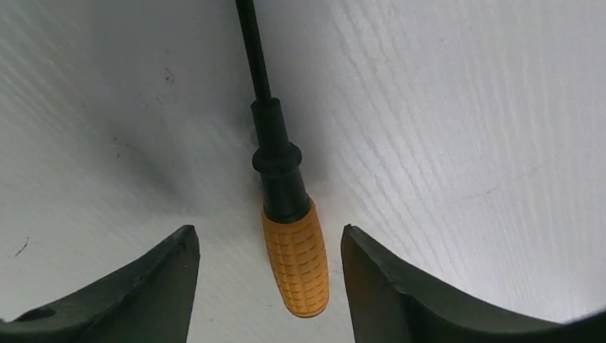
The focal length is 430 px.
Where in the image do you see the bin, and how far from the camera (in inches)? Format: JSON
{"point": null, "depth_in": null}
Find a screwdriver and give the pixel. Format: JSON
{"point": [295, 255]}
